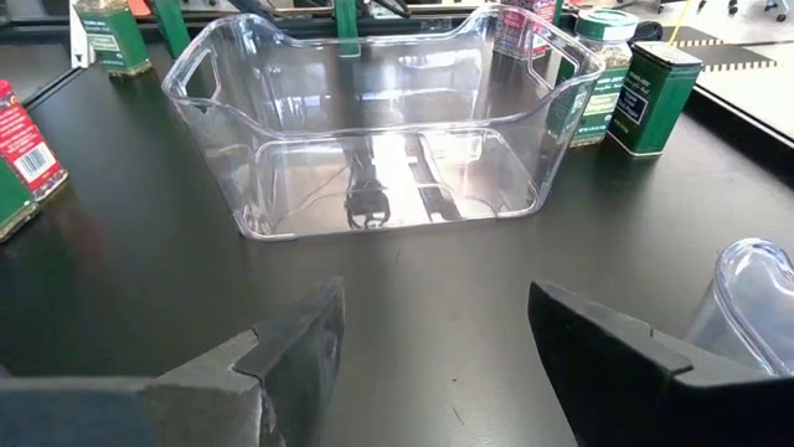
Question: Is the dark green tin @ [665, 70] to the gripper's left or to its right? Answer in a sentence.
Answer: Compared with the jaws, the dark green tin @ [665, 70] is off to the right.

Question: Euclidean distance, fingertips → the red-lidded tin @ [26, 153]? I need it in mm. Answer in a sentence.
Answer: The gap from the gripper tips to the red-lidded tin @ [26, 153] is around 352 mm.

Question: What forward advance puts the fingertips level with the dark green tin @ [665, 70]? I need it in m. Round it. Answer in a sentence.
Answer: Ignoring sideways offset, the dark green tin @ [665, 70] is ahead of the fingertips along the approach axis by 0.25 m.

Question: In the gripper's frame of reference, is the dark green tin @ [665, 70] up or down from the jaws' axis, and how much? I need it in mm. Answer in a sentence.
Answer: The gripper's vertical error to the dark green tin @ [665, 70], expressed in its own frame, is 60 mm up.

